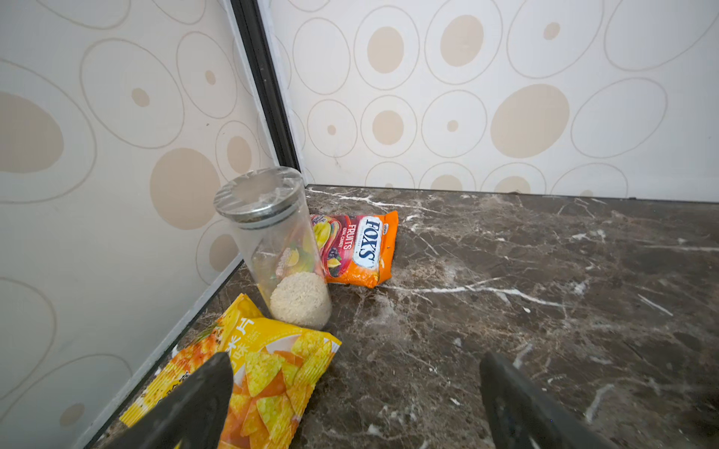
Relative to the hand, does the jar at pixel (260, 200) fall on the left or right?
left
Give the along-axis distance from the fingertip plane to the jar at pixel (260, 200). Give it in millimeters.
about 106 millimeters
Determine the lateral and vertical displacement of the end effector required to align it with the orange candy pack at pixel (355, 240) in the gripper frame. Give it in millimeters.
1 millimeter to the left / 78 millimeters down
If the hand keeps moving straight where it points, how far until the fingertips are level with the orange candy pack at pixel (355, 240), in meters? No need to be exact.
about 0.22 meters
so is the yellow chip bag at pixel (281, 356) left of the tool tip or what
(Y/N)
Y
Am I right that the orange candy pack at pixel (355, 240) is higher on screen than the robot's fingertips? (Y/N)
Y
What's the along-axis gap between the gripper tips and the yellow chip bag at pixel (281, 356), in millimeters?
about 79 millimeters
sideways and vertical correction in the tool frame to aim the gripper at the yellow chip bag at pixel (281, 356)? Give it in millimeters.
63 millimeters left; 100 millimeters down
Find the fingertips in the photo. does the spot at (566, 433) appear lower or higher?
lower
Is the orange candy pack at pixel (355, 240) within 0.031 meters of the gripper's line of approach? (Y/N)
N
